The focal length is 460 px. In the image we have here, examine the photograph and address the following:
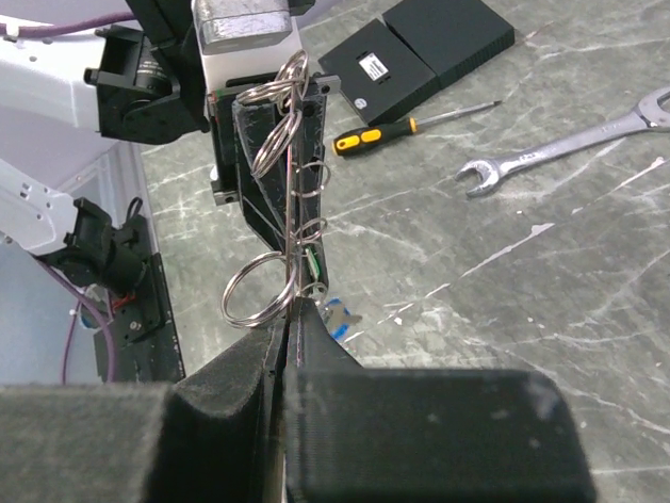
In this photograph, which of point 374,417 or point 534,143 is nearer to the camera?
point 374,417

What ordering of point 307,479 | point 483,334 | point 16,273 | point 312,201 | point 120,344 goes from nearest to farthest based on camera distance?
1. point 307,479
2. point 312,201
3. point 483,334
4. point 120,344
5. point 16,273

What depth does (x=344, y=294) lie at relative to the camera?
0.51m

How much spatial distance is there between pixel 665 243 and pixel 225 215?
19.26 inches

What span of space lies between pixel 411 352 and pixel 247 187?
24.7 centimetres

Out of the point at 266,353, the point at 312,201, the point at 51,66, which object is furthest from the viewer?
the point at 51,66

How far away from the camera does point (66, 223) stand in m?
0.51

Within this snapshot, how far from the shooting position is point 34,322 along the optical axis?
2.253 feet

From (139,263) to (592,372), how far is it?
1.765ft

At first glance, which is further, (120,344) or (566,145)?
(120,344)

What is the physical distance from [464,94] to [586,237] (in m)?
0.23

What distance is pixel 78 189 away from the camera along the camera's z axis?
2.594ft

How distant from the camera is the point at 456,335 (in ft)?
1.46

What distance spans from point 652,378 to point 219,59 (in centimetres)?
39.3

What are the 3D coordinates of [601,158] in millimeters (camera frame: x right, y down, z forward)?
(261, -92, 463)

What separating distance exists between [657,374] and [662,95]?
27.1cm

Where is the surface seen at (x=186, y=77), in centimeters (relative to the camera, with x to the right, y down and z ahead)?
(-10.5, -12.3, 32.0)

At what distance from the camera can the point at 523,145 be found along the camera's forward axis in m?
0.50

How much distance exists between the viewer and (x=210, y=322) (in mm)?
562

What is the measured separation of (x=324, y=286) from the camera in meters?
0.29

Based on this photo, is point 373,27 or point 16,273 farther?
point 16,273

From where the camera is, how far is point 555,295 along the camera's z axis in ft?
1.40

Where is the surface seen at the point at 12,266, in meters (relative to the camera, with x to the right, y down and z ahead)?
(-0.560, 0.027, 0.769)
